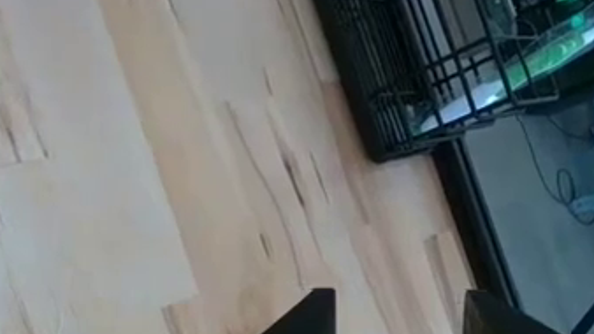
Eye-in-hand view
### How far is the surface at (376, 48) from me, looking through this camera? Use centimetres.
38.8

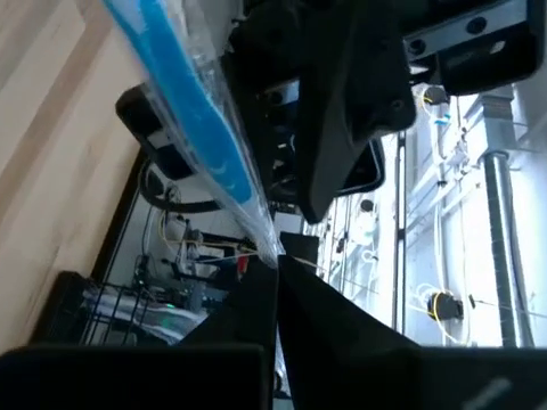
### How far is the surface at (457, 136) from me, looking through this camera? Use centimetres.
400.1

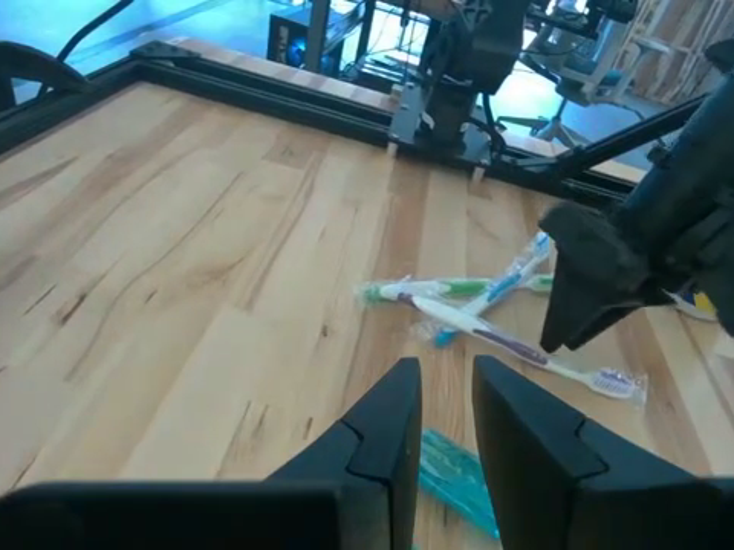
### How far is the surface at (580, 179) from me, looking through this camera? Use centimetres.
60.6

